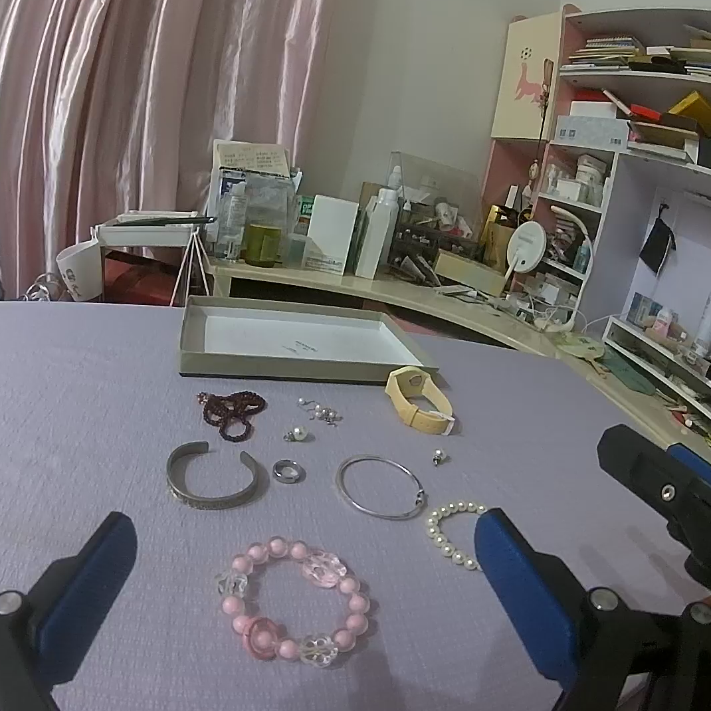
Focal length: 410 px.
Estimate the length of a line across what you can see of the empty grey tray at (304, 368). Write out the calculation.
True span ≈ 31.0 cm
Opposite edges: (180, 335), (417, 346)
Span in the image = sqrt((417 - 180)^2 + (346 - 335)^2) = 237 px
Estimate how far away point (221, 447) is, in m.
0.32
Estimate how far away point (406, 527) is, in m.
0.28
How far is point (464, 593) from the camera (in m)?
0.23
